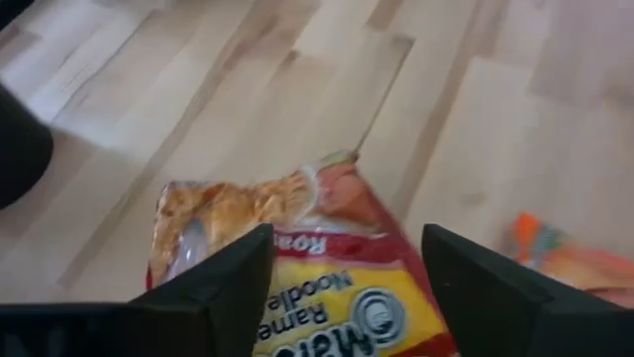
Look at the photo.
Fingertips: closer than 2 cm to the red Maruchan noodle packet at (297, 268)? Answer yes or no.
No.
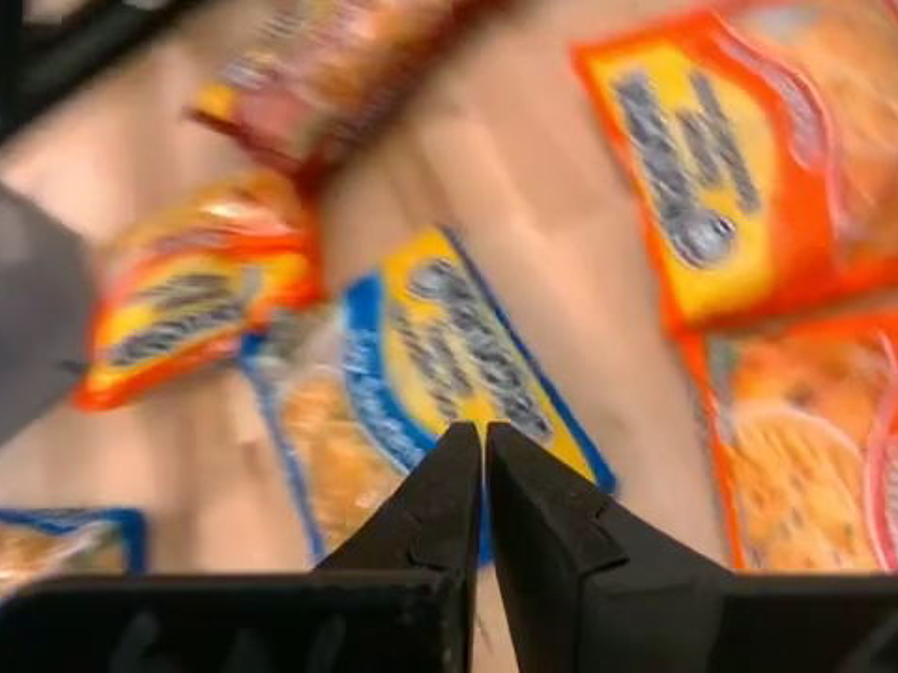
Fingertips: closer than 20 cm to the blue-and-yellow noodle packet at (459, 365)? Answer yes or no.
Yes.
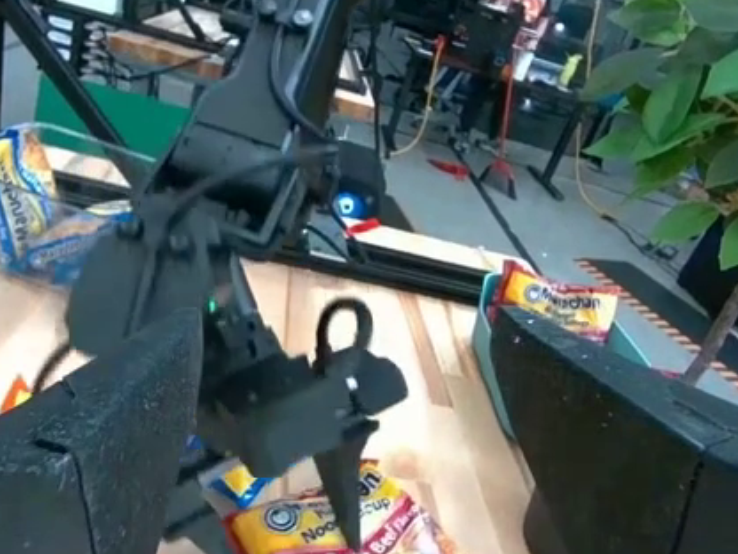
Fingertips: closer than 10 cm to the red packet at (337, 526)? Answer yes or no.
No.
